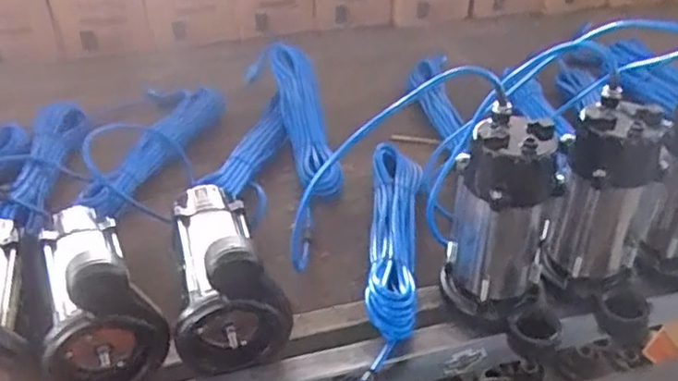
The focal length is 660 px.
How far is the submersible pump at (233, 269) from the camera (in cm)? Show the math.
Opposite edges: (214, 184), (216, 375)
Actual size: about 22.1 cm
Size in pixels = sqrt((216 - 214)^2 + (375 - 184)^2) = 191 px
Depth = focal length * actual size / size in pixels = 660 * 22.1 / 191 = 76.4 cm
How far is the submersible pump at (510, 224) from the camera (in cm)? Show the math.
Opposite edges: (509, 102), (501, 330)
Actual size: about 24.9 cm
Size in pixels = sqrt((509 - 501)^2 + (330 - 102)^2) = 228 px
Depth = focal length * actual size / size in pixels = 660 * 24.9 / 228 = 72.1 cm
